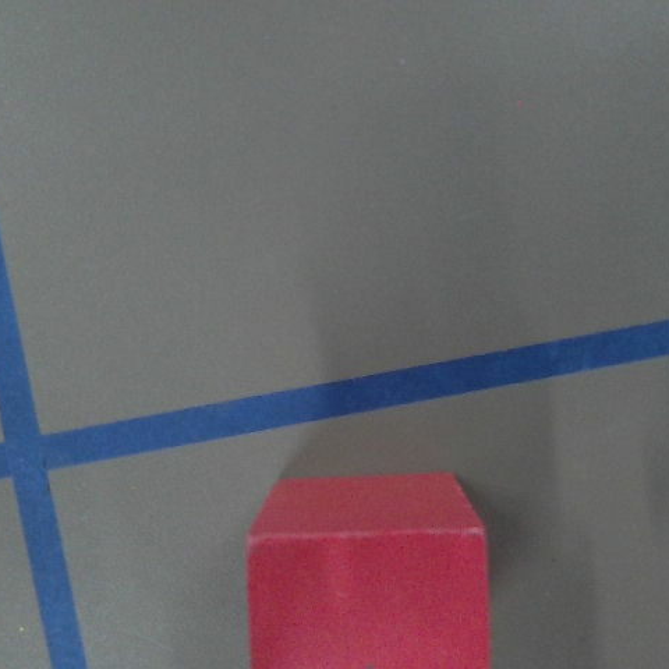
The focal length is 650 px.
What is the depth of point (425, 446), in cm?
18.6
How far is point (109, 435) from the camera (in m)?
0.18
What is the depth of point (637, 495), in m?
0.19
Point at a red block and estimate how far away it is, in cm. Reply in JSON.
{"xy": [367, 565], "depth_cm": 13.7}
